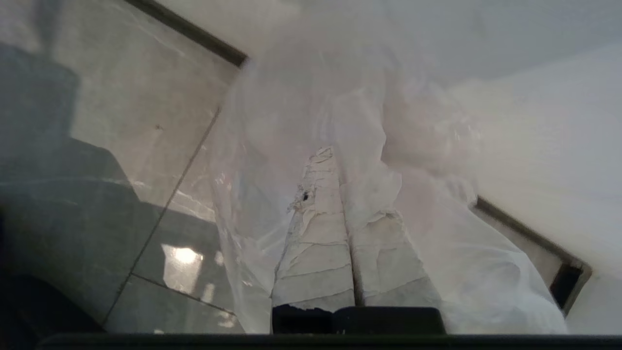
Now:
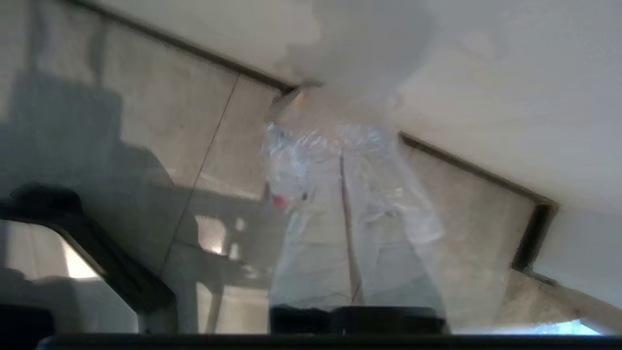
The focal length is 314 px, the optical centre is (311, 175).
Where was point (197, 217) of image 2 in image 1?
[165, 246]
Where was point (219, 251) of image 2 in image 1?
[190, 290]
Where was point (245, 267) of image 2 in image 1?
[220, 314]
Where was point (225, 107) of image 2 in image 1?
[219, 107]
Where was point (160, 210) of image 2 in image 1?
[116, 232]
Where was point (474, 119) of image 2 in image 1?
[563, 180]
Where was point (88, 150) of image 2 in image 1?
[22, 143]
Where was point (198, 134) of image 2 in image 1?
[180, 139]
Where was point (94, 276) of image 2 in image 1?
out of view
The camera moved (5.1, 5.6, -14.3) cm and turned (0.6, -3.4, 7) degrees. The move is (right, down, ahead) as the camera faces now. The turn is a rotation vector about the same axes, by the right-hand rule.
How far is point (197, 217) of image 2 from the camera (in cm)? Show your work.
Match in image 1: (165, 246)
Lens distortion: small
With the camera's turn undone = (165, 246) rotated by (-0.6, 3.4, -7) degrees = (196, 263)
Shift in y = 263 − 217 = 46 px
Pixels from centre = 263 − 175 = 88 px
Depth = (focal length × move down − pixels from centre × move ahead) / shift = (314 × 5.6 − 88 × (-14.3)) / 46 = (1758.4 − (-1258.4)) / 46 = 3016.8 / 46 = 65.6 cm
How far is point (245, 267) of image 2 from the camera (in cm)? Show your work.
Match in image 1: (220, 314)
Lens distortion: small
With the camera's turn undone = (220, 314) rotated by (-0.6, 3.4, -7) degrees = (257, 325)
Shift in y = 325 − 267 = 58 px
Pixels from centre = 325 − 175 = 150 px
Depth = (focal length × move down − pixels from centre × move ahead) / shift = (314 × 5.6 − 150 × (-14.3)) / 58 = (1758.4 − (-2145)) / 58 = 3903.4 / 58 = 67.3 cm
